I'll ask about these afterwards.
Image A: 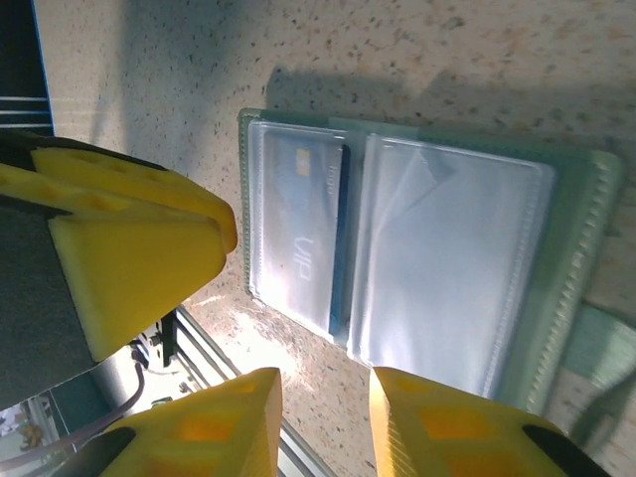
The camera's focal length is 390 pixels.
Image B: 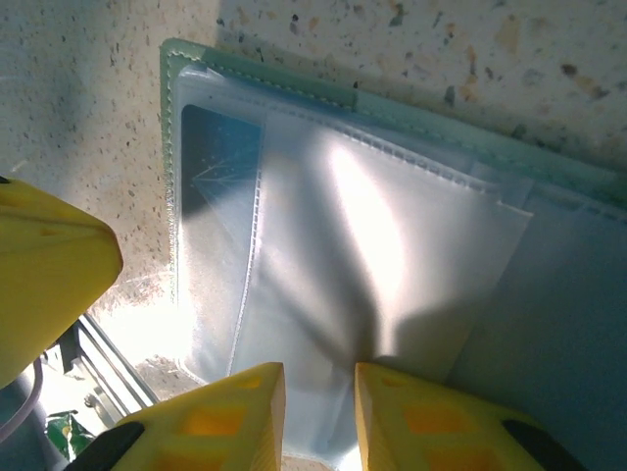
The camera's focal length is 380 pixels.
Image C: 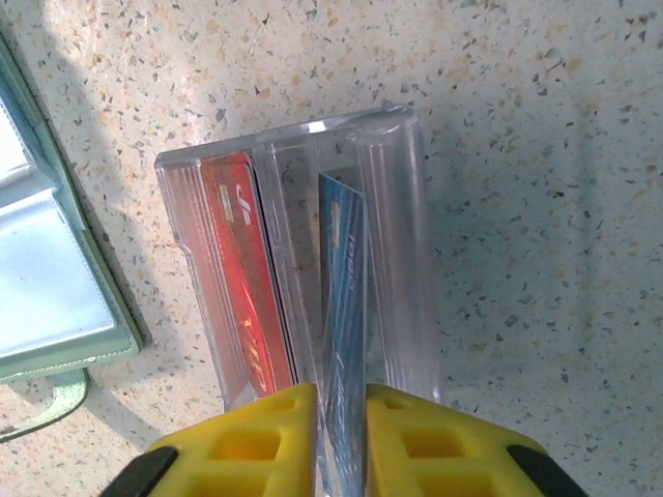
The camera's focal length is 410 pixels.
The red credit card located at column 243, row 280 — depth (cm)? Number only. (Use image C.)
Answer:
12.2
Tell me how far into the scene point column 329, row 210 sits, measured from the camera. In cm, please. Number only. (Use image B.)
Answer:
7.9
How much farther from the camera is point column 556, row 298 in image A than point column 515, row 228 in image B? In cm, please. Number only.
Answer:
4.6
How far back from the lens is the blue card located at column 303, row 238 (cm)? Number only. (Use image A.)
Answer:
17.6
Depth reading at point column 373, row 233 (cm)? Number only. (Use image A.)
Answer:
14.8
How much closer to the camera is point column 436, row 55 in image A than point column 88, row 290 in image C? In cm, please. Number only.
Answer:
4.4
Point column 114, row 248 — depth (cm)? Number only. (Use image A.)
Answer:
8.5
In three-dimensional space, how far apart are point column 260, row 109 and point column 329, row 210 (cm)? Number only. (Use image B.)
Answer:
2.7
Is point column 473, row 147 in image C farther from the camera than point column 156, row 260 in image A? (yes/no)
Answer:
Yes
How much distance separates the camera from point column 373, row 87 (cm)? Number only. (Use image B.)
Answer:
7.4
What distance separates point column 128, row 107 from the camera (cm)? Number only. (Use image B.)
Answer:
13.3
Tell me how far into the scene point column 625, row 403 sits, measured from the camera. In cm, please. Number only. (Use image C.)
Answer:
13.8
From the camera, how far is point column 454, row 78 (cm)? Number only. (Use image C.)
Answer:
12.2
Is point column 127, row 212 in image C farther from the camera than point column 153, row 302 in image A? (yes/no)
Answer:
Yes
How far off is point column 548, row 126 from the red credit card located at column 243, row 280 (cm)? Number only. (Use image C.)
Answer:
10.2
